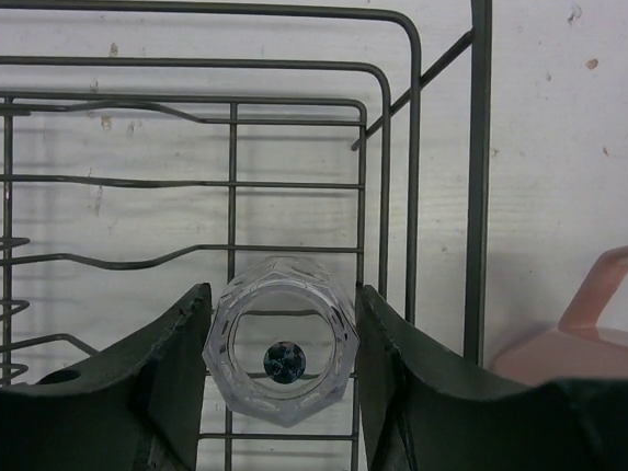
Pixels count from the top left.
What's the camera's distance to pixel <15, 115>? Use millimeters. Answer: 227
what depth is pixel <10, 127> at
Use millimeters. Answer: 227
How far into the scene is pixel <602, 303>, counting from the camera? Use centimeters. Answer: 17.6
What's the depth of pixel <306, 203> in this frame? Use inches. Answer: 8.9
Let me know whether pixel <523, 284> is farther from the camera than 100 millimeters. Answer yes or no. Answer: yes
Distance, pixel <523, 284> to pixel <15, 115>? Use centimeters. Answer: 28.6
